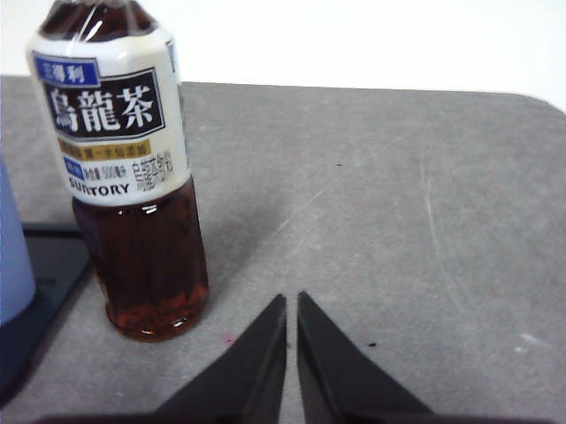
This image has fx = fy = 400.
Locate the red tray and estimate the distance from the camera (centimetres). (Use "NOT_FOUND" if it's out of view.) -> NOT_FOUND
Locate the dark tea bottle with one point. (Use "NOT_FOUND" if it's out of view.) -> 133,177
